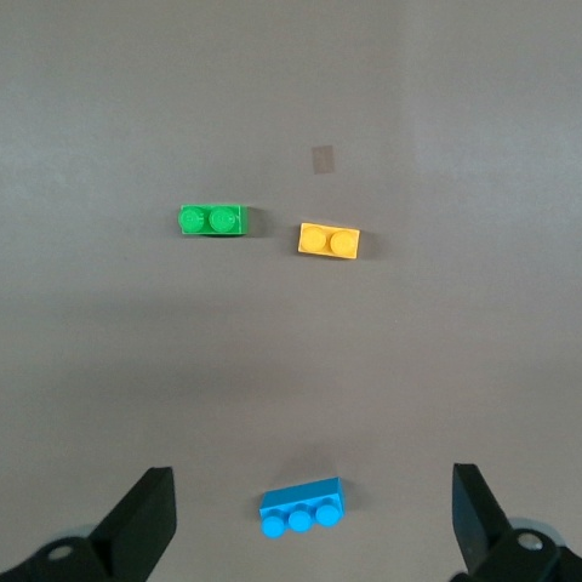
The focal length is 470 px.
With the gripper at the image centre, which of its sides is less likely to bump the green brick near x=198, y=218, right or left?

Right.

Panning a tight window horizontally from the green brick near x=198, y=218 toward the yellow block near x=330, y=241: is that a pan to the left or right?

Right.

